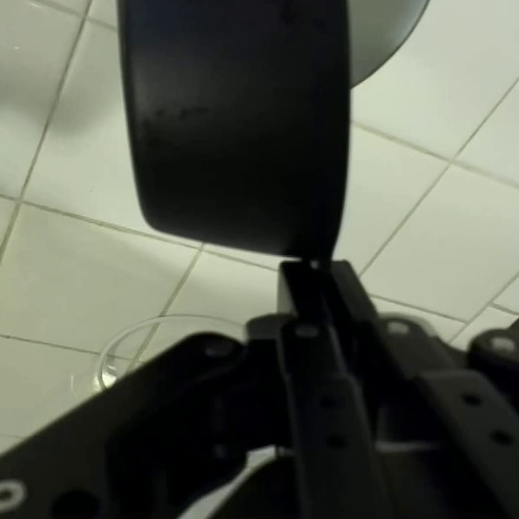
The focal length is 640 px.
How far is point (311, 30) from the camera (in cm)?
11.6
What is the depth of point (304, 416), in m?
0.094
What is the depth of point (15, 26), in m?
0.303
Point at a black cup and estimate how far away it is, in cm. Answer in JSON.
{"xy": [235, 82], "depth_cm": 12.0}
